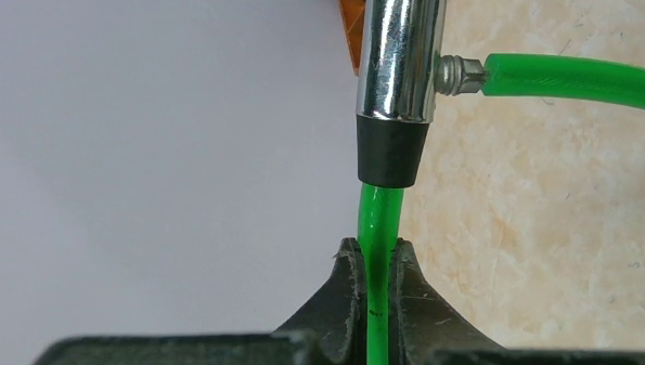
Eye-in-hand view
estimated 3D distance, point (545, 176) to point (54, 126) (centimeters) ... 58.3
point (0, 1) range from camera (centimeters) ... 64.0
point (54, 126) depth estimate (centimeters) ... 62.0
point (545, 176) camera range (centimeters) ... 46.0
nearest to cam (point (38, 242)|point (323, 176)) ... point (38, 242)
distance camera to point (394, 330) (centimeters) ... 7.8
distance from camera to point (448, 231) (centimeters) ... 58.6
3D distance between point (448, 231) and point (0, 1) (centimeters) ... 63.2
